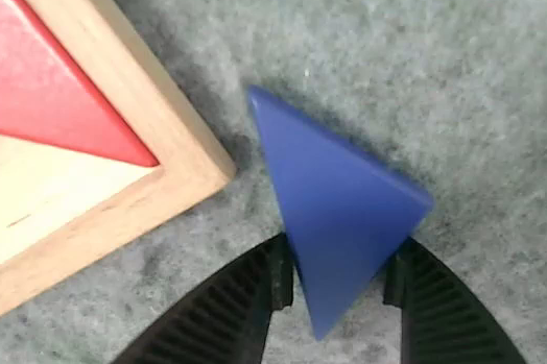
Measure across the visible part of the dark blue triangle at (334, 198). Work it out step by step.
Real span ≈ 2.8 cm
Edges: (282, 213), (406, 178)
Span in pixels = √((406 − 282)² + (213 − 178)²) = 129 px
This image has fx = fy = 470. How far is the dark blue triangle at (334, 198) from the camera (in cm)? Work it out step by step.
Distance from the camera = focal length × real span ÷ span in pixels = 470 × 2.8 ÷ 129 = 10.2 cm
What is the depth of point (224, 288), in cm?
10.1
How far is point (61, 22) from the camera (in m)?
0.089
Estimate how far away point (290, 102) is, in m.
0.104
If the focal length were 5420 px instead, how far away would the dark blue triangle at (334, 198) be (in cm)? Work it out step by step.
Distance from the camera = focal length × real span ÷ span in pixels = 5420 × 2.8 ÷ 129 = 117.6 cm
